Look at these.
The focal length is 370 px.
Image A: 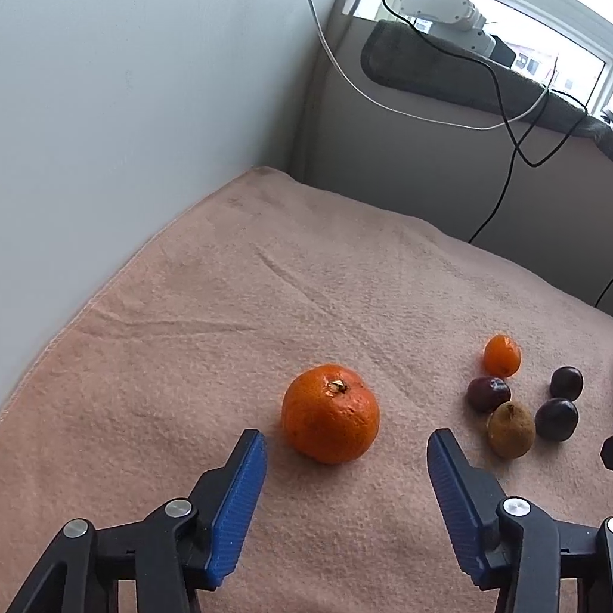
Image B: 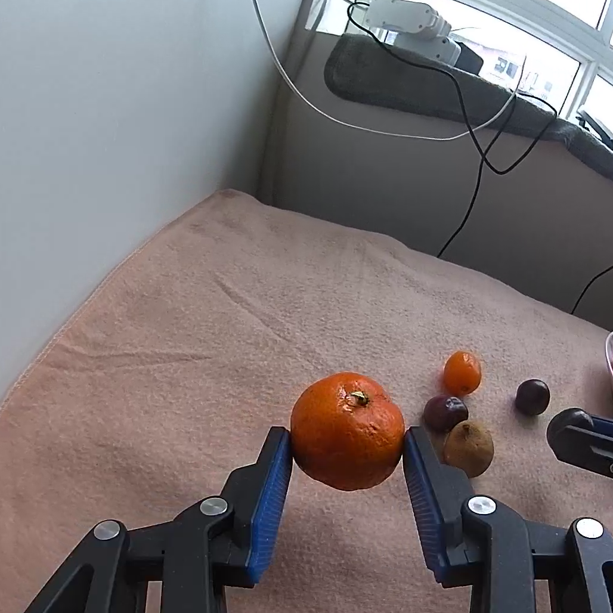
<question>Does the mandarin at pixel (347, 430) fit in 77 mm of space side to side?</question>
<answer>Yes</answer>
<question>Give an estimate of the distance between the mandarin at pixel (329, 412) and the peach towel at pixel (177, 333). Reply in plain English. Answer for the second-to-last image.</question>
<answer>Around 91 mm, point to point.</answer>
